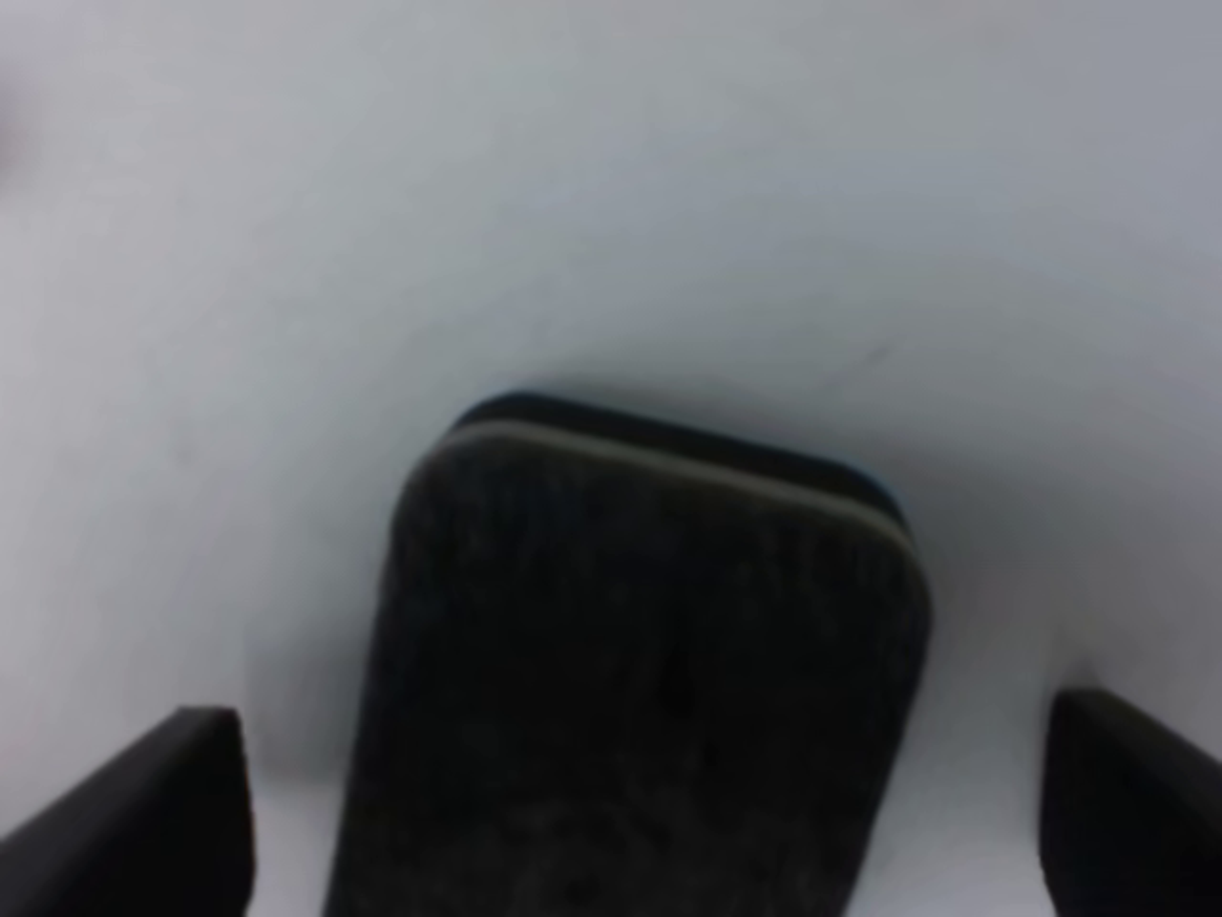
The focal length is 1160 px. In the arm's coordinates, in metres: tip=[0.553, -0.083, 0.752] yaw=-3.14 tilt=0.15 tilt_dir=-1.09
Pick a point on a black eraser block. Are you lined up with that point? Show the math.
Black eraser block: at (640, 667)
Going straight down, the gripper lands at: (640, 752)
Offset right in the picture ≈ 0.000 m
Offset up in the picture ≈ 0.012 m
Picture right, in the arm's axes = (cos(yaw), sin(yaw)) = (cos(-3.14), sin(-3.14)) = (-1.000, -0.002)
Picture up, in the arm's axes = (-sin(yaw), cos(yaw)) = (0.002, -1.000)
Move = offset right × picture right + offset up × picture up = 0.000 × (-1.000, -0.002) + 0.012 × (0.002, -1.000) = (0.000, -0.012) m
New position = tip + move = (0.553, -0.083) + (0.000, -0.012) = (0.553, -0.095) m
Length of the move = √(0.000² + (-0.012)²) = 0.012 m
Lined up (within 0.02 m)? 0.012 < 0.02, so yes
